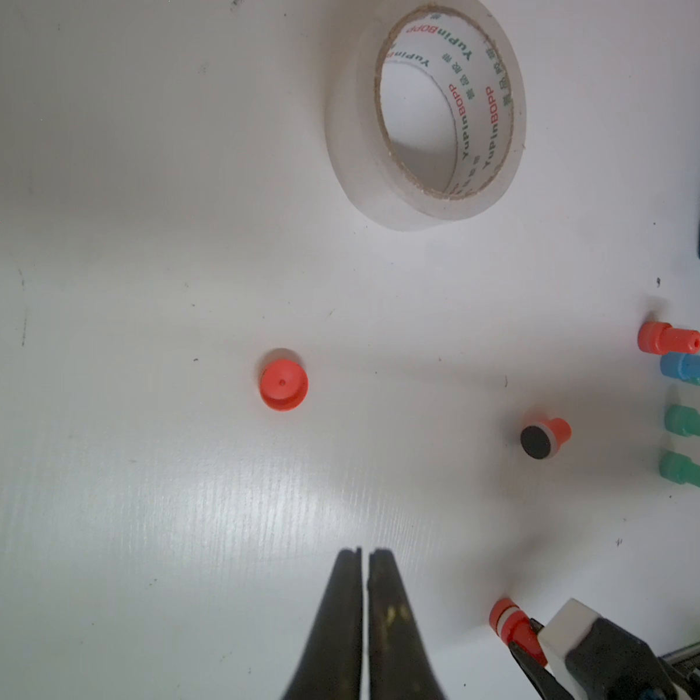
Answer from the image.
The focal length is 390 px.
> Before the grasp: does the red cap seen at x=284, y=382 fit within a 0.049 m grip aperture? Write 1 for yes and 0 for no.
1
